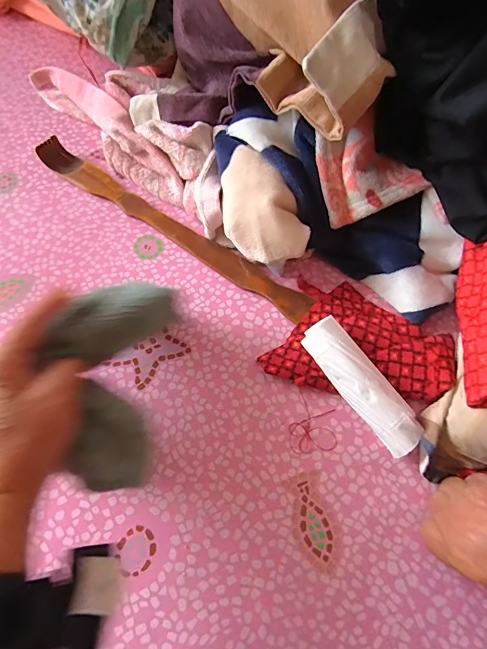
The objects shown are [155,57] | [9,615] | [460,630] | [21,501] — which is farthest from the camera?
[155,57]

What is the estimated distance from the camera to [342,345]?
34.1 cm

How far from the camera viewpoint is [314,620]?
28.9 cm

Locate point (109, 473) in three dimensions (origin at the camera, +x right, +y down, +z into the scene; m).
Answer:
(-0.087, 0.097, 0.251)

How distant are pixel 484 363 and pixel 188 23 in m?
0.442

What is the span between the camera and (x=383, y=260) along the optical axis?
39.8 cm

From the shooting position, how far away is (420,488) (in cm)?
33.7

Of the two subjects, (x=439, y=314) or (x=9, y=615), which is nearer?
(x=9, y=615)

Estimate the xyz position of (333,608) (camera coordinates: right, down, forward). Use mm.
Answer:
(68, 216, 293)

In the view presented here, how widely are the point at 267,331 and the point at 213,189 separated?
15.4 cm

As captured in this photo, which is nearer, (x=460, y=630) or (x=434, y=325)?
(x=460, y=630)

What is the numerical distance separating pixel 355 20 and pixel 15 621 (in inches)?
17.47

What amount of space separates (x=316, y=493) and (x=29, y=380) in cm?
24.2

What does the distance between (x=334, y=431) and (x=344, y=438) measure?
11mm

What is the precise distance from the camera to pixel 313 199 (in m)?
0.384

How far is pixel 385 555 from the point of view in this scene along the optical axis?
1.021ft

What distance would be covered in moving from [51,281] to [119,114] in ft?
0.711

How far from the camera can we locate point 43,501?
0.313 metres

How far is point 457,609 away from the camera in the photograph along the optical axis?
297 mm

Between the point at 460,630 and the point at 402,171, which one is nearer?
the point at 460,630

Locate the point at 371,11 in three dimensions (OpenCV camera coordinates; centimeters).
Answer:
(10.2, -25.2, 30.9)

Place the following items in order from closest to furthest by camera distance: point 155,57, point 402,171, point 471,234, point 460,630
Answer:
1. point 460,630
2. point 471,234
3. point 402,171
4. point 155,57

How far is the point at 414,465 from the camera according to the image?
0.344 metres
